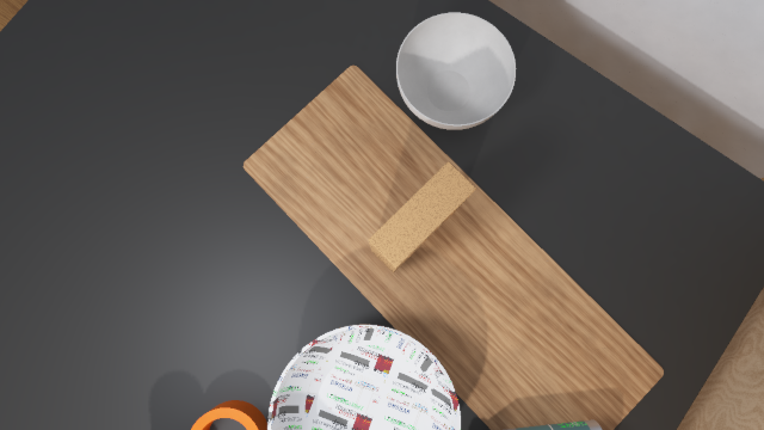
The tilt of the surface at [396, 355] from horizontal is 46°.
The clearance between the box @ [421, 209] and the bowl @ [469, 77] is 76 mm.
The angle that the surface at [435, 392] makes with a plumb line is 33°.
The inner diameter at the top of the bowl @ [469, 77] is 167 mm.
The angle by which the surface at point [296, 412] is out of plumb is 35°.
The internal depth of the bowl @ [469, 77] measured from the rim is 82 mm.
